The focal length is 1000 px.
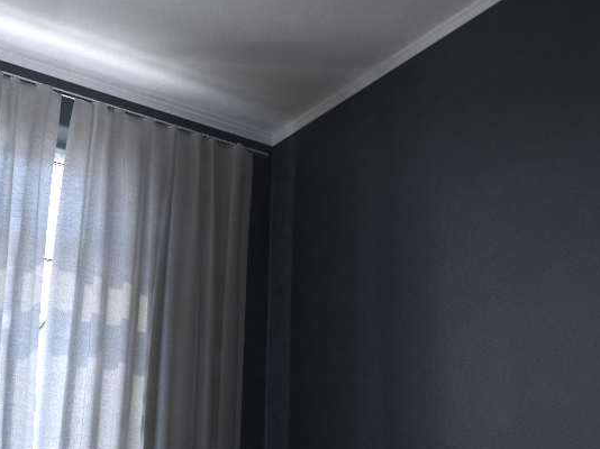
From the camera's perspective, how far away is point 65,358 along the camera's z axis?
3979 mm

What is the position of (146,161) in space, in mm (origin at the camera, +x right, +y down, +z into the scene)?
(-685, -282, 4451)

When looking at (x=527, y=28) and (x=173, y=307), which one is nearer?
(x=527, y=28)

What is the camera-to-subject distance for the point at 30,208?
404 centimetres

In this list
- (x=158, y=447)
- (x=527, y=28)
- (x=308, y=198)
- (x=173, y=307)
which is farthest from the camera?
(x=308, y=198)

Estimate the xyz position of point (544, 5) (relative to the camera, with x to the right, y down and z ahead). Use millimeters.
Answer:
(906, -813, 3750)

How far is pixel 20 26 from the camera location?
4.26 m

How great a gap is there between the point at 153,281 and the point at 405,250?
1.10m

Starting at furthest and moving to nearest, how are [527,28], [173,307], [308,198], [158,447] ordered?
[308,198] > [173,307] > [158,447] > [527,28]

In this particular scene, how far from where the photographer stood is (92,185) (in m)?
4.24

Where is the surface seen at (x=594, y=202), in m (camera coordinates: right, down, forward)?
(0.98, -0.07, 3.33)

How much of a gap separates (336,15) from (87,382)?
182 centimetres

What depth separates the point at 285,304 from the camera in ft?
15.6

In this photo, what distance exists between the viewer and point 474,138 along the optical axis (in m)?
3.90

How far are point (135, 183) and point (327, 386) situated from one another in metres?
1.24

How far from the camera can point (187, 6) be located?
4109 mm

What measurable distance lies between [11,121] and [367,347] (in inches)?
68.8

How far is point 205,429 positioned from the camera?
4.20 metres

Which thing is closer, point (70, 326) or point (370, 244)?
point (70, 326)

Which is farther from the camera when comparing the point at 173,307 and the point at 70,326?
the point at 173,307

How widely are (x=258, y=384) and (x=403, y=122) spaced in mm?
1414

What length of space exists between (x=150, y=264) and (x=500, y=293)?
62.0 inches

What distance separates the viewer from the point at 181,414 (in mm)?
4171
